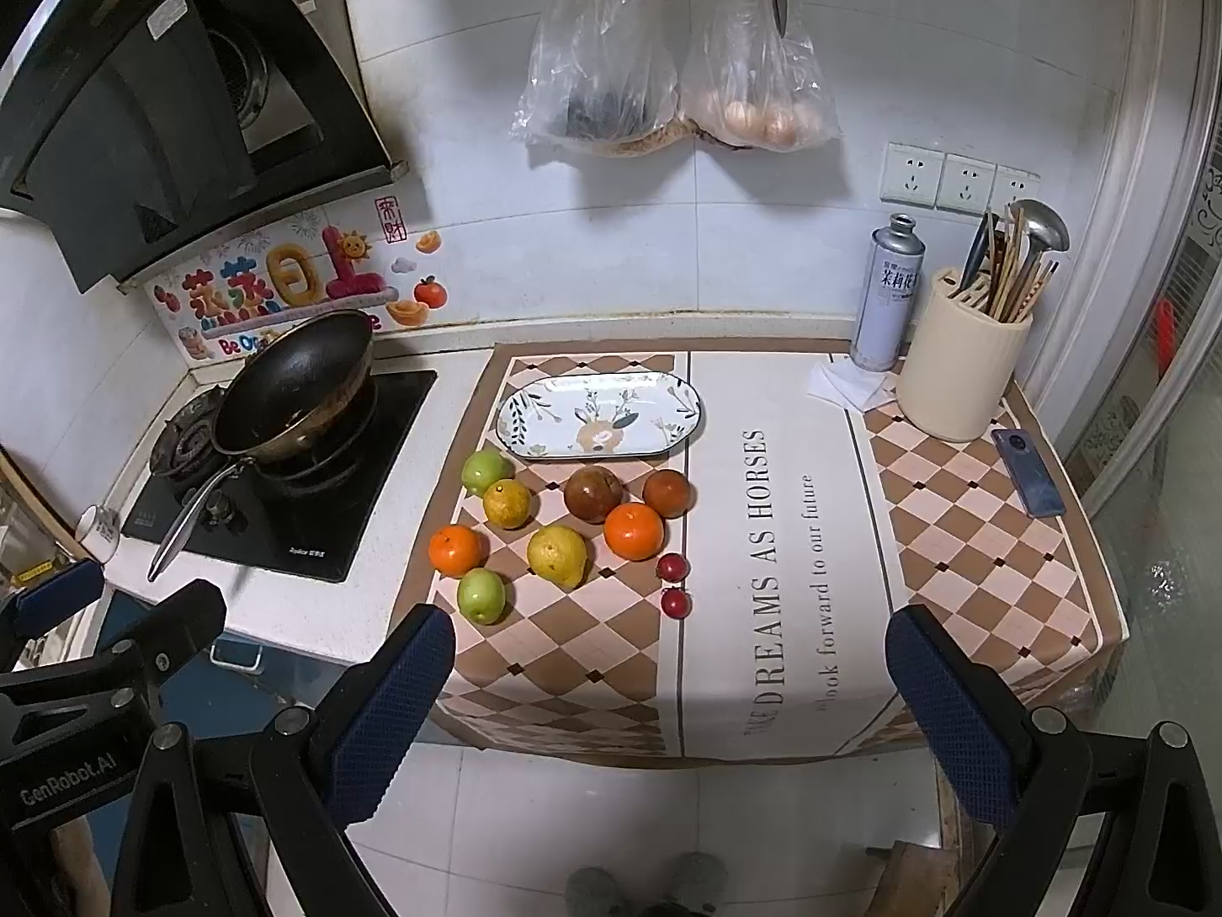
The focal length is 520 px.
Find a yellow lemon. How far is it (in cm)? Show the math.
Pixel: (558, 554)
Endpoints: (530, 540), (584, 567)
Span in pixels = √((584 − 530)² + (567 − 540)²) = 60 px
Actual span ≈ 6.4 cm
Distance from the camera = focal length × actual span / span in pixels = 520 × 6.4 / 60 = 55.5 cm
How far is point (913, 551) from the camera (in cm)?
55.6
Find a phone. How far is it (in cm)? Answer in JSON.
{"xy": [1035, 485], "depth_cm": 59.3}
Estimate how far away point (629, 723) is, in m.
0.52
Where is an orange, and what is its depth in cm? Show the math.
Pixel: (633, 531)
Endpoints: (604, 531), (664, 531)
Span in pixels = 664 − 604 = 60 px
Actual span ≈ 6.5 cm
Distance from the camera = focal length × actual span / span in pixels = 520 × 6.5 / 60 = 56.3 cm
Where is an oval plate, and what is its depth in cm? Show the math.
Pixel: (638, 413)
Endpoints: (497, 421), (701, 410)
Span in pixels = √((701 − 497)² + (421 − 410)²) = 204 px
Actual span ≈ 28.4 cm
Distance from the camera = focal length × actual span / span in pixels = 520 × 28.4 / 204 = 72.4 cm
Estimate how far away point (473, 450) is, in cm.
69.5
